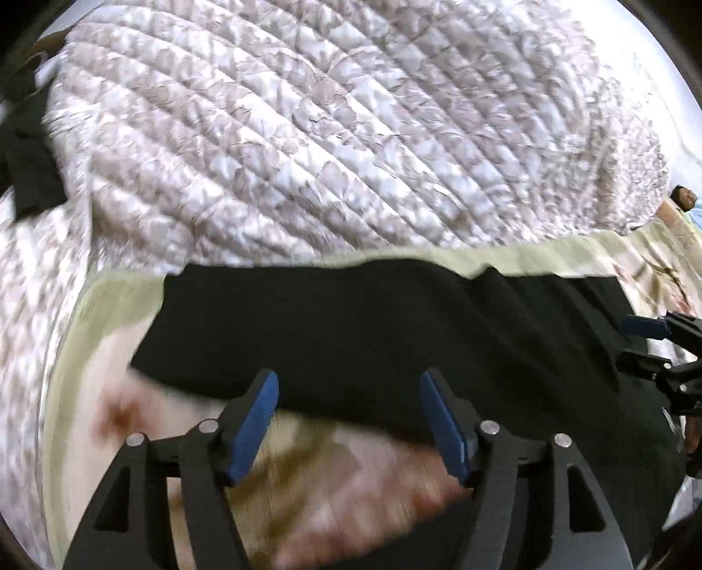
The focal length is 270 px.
- How much farther than the point at 210,408 is the point at 303,79 from the camera? Reply in plain English.
- Roughly 32 mm.
- Need to know the nearer one: the point at 191,162 or the pale blanket at 306,495. Reply in plain English.
- The pale blanket at 306,495 is the nearer one.
- From where the camera stands, is the point at 548,180 or the point at 410,367 closer? Reply in plain English.
- Should be the point at 410,367.
- Depth comparison between the point at 552,273 and the point at 396,83: which is farther? Reply in plain English.
- The point at 552,273 is farther.
- The point at 396,83 to the pale blanket at 306,495, how far? Reply in plain English.
- The distance is about 377 mm.
